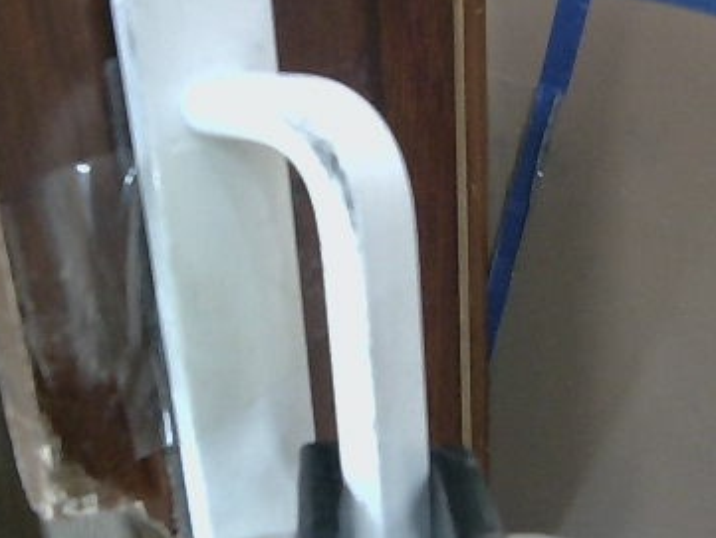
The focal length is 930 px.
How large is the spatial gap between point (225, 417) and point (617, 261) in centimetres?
15.9

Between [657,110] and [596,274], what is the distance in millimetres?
54

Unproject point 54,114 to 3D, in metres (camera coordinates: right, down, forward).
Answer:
(-0.047, -0.024, 0.141)

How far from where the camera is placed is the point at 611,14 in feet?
0.842

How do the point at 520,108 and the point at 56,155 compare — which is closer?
the point at 56,155

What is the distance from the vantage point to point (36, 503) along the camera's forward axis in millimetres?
154

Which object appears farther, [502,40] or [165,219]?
[502,40]

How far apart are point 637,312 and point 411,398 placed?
15.7 cm

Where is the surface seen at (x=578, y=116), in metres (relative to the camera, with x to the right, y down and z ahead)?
(0.064, -0.044, 0.272)

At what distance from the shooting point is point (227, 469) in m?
0.160

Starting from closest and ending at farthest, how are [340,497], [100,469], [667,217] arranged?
[340,497] → [100,469] → [667,217]

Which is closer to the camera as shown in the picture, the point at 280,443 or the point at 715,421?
the point at 280,443

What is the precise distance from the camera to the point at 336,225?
0.134m

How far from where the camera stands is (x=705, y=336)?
0.269 m

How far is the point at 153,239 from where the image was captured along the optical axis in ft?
0.486

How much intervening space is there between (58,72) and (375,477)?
7.8cm

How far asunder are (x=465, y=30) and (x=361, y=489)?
171 mm

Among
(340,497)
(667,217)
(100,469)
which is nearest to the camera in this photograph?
(340,497)

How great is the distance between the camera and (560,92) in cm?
27.4

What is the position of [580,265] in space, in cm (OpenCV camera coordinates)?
(6.8, -0.1, 28.7)

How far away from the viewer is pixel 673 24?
247mm

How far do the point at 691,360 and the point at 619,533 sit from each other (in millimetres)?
71

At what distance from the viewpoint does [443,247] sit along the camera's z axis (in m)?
0.289
